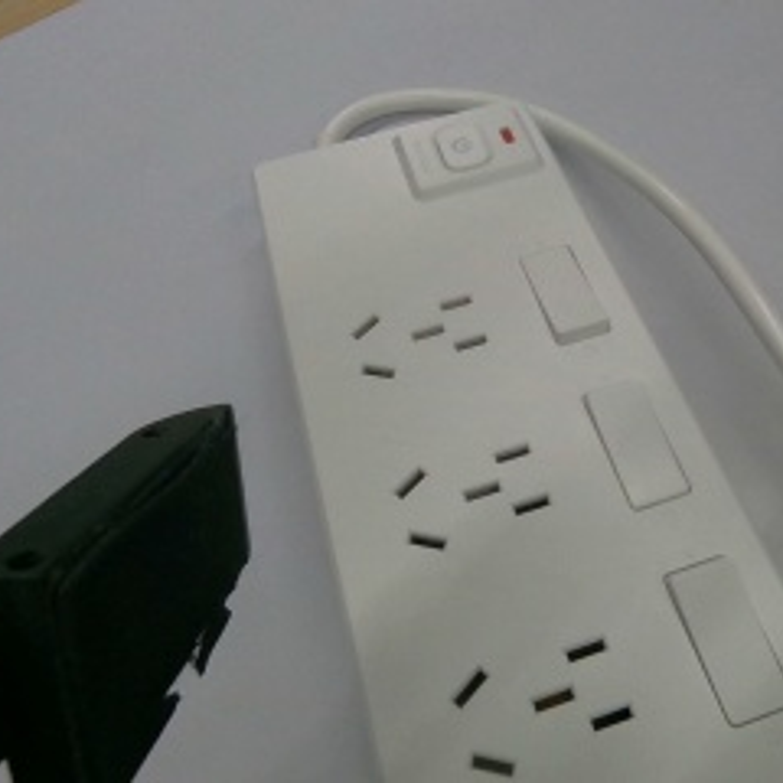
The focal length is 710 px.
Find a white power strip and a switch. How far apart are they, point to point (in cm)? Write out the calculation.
White power strip: pixel (585, 647), depth ≈ 13.7 cm
Switch: pixel (647, 464), depth ≈ 15.5 cm
Gap in the image plane ≈ 3.7 cm
Depth gap = 15.5 - 13.7 = 1.8 cm
Total distance = √(gap in the image plane² + depth gap²) = √(3.7² + 1.8²) = 4.1 cm
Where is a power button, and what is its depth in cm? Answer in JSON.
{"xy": [464, 151], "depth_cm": 20.4}
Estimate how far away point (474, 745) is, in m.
0.129
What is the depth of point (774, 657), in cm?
13.4
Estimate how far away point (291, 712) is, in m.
0.156
